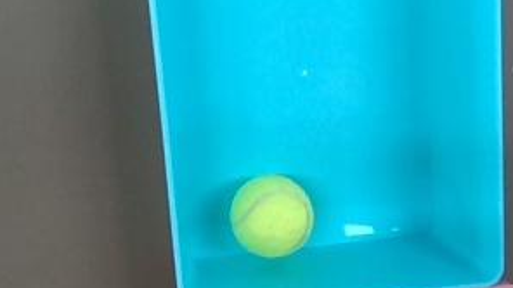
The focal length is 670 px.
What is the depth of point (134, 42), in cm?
54.0
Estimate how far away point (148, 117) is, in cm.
55.1
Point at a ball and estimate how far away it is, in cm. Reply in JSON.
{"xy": [269, 216], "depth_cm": 50.8}
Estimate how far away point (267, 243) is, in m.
0.51
